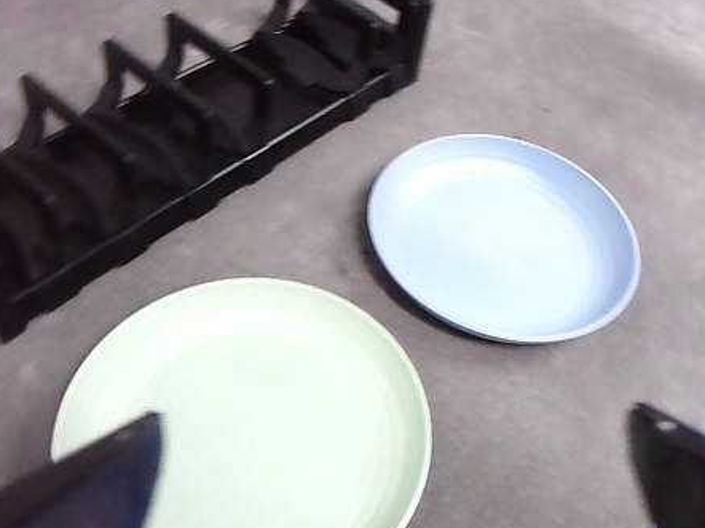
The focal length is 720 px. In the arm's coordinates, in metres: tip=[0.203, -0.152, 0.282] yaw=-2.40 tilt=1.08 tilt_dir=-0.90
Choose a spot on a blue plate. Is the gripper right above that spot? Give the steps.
Blue plate: pixel (501, 232)
Where the gripper would land: below the image
Offset right in the image ≈ 0.114 m
Offset up in the image ≈ 0.326 m
Image right, in the arm's axes = (cos(yaw), sin(yaw)) = (cos(-2.40), sin(-2.40)) = (-0.737, -0.675)
Image up, in the arm's axes = (-sin(yaw), cos(yaw)) = (0.675, -0.737)
Move = offset right * image right + offset up * image up = 0.114 * (-0.737, -0.675) + 0.326 * (0.675, -0.737) = (0.136, -0.317) m
New position = tip + move = (0.203, -0.152) + (0.136, -0.317) = (0.339, -0.469) m
Distance to move = sqrt(0.136^2 + (-0.317)^2) = 0.345 m
Lined up (within 0.02 m)? 0.345 >= 0.02, so no
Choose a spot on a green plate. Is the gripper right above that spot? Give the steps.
Green plate: pixel (248, 441)
Where the gripper would land: below the image
Offset right in the image ≈ -0.053 m
Offset up in the image ≈ 0.137 m
Image right, in the arm's axes = (cos(yaw), sin(yaw)) = (cos(-2.40), sin(-2.40)) = (-0.737, -0.675)
Image up, in the arm's axes = (-sin(yaw), cos(yaw)) = (0.675, -0.737)
Move = offset right * image right + offset up * image up = -0.053 * (-0.737, -0.675) + 0.137 * (0.675, -0.737) = (0.132, -0.065) m
New position = tip + move = (0.203, -0.152) + (0.132, -0.065) = (0.335, -0.217) m
Distance to move = sqrt(0.132^2 + (-0.065)^2) = 0.147 m
Lined up (within 0.02 m)? 0.147 >= 0.02, so no
